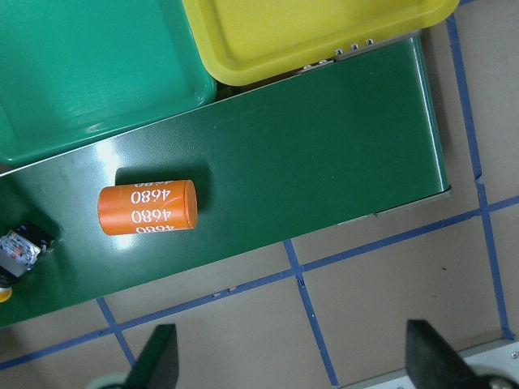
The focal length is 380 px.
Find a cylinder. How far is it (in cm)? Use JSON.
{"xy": [150, 207], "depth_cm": 34.7}
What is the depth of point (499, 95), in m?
0.422
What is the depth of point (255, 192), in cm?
37.1
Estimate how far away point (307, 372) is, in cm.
51.7
